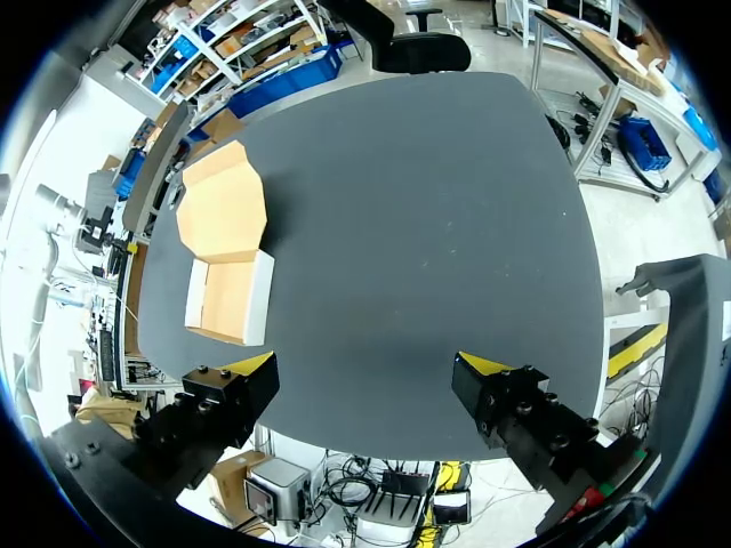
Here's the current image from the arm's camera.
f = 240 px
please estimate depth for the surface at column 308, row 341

31.7 cm.

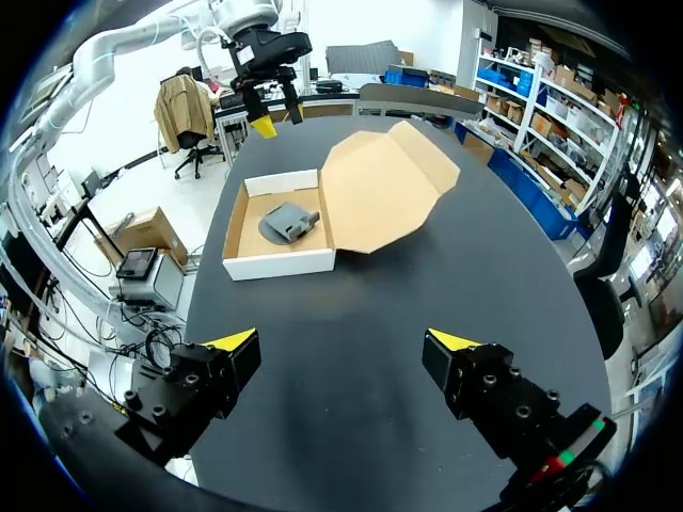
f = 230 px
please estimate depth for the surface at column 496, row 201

42.7 cm.

